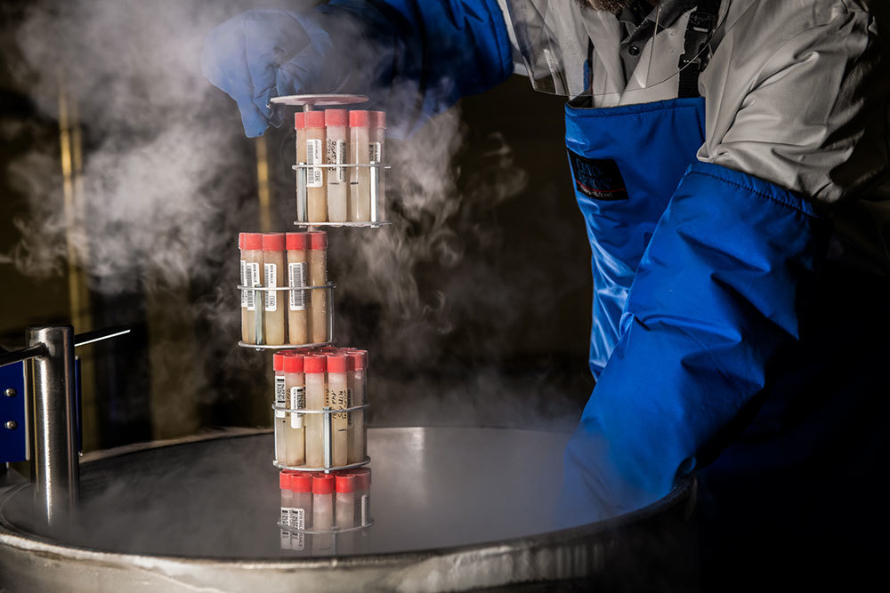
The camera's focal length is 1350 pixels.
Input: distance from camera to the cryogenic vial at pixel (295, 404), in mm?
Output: 1067
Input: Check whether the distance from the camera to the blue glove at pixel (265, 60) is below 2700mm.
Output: yes
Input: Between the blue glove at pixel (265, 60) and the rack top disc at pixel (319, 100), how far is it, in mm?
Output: 55
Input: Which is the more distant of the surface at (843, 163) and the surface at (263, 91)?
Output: surface at (263, 91)
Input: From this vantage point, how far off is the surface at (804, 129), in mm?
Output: 935
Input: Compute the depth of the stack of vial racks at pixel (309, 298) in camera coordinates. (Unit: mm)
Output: 1084
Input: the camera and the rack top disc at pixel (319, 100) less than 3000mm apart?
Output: yes
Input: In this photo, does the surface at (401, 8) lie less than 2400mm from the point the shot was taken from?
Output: yes
